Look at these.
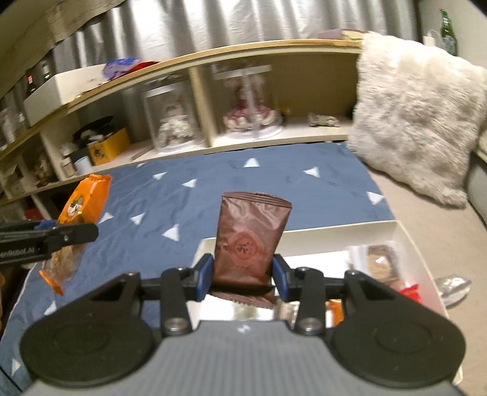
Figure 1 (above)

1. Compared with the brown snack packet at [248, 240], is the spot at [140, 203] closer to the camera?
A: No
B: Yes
A: No
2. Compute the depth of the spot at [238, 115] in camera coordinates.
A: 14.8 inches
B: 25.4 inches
B: 25.4 inches
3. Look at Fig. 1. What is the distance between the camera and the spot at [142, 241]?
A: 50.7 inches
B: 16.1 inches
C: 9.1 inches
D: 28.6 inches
B: 16.1 inches
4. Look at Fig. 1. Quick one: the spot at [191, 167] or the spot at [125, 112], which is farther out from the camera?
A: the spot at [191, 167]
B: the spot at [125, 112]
B: the spot at [125, 112]
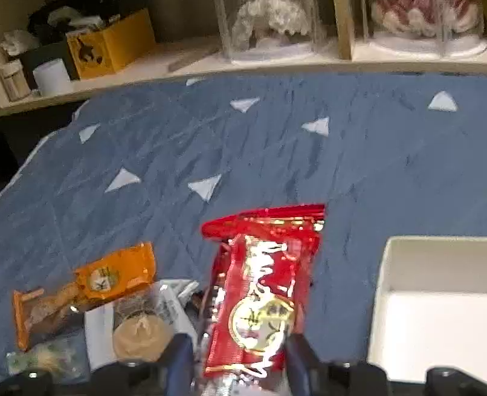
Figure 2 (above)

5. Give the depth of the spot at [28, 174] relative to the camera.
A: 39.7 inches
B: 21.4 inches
B: 21.4 inches
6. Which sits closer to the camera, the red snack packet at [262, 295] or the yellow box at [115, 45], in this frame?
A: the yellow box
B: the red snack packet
B: the red snack packet
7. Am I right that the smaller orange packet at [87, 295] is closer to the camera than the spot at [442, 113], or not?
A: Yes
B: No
A: Yes
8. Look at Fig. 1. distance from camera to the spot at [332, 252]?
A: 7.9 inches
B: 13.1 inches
B: 13.1 inches
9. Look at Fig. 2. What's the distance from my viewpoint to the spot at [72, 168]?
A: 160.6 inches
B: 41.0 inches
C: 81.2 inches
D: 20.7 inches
D: 20.7 inches
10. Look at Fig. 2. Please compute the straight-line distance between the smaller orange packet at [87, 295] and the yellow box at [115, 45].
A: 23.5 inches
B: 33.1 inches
A: 23.5 inches
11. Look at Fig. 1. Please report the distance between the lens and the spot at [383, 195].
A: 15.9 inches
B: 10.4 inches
A: 15.9 inches
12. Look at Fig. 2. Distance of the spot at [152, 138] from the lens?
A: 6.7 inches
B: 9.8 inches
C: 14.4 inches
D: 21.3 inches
D: 21.3 inches
